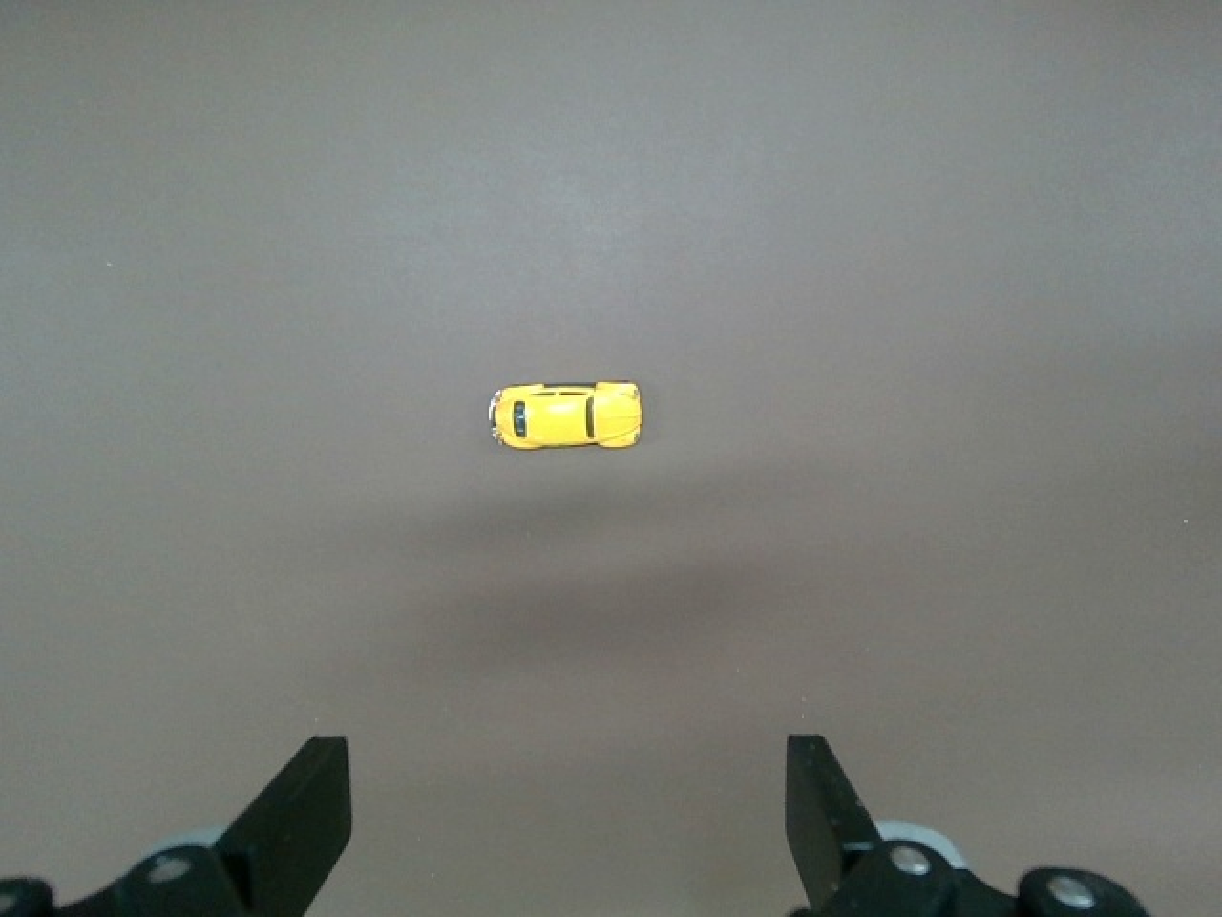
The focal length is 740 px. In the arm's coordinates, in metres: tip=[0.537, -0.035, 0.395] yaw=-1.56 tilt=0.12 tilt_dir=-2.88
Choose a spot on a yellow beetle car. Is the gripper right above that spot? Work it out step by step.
Yellow beetle car: pixel (545, 415)
Spot straight below the gripper: (586, 445)
Gap right in the picture ≈ -0.028 m
Gap up in the picture ≈ 0.023 m
Picture right, in the arm's axes = (cos(yaw), sin(yaw)) = (cos(-1.56), sin(-1.56)) = (0.011, -1.000)
Picture up, in the arm's axes = (-sin(yaw), cos(yaw)) = (1.000, 0.011)
Move = gap right × picture right + gap up × picture up = -0.028 × (0.011, -1.000) + 0.023 × (1.000, 0.011) = (0.023, 0.028) m
New position = tip + move = (0.537, -0.035) + (0.023, 0.028) = (0.560, -0.007) m
Length of the move = √(0.023² + 0.028²) = 0.036 m
Lined up (within 0.02 m)? 0.036 ≥ 0.02, so no
